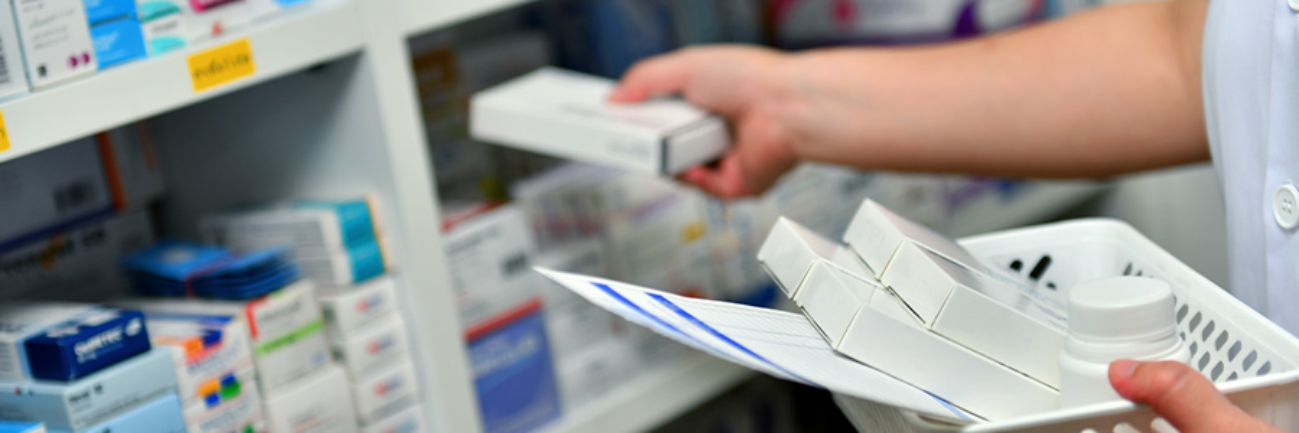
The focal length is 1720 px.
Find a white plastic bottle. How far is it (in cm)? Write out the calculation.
Location: (1116, 334)
Edges: (1060, 388), (1166, 285)
Apparent size = √((1166 − 1060)² + (388 − 285)²) = 148 px
Physical size ≈ 5.8 cm
Depth = focal length × physical size ÷ apparent size = 1720 × 5.8 ÷ 148 = 67.4 cm
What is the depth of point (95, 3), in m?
0.888
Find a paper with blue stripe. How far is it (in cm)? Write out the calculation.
Location: (754, 342)
Edges: (537, 269), (970, 416)
Apparent size = √((970 − 537)² + (416 − 269)²) = 457 px
Physical size ≈ 17.7 cm
Depth = focal length × physical size ÷ apparent size = 1720 × 17.7 ÷ 457 = 66.6 cm
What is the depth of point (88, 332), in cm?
88.2
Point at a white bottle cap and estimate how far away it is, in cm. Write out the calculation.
Location: (1122, 311)
Edges: (1068, 312), (1174, 309)
Apparent size = √((1174 − 1068)² + (312 − 309)²) = 106 px
Physical size ≈ 4.1 cm
Depth = focal length × physical size ÷ apparent size = 1720 × 4.1 ÷ 106 = 66.5 cm
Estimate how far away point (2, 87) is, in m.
0.848
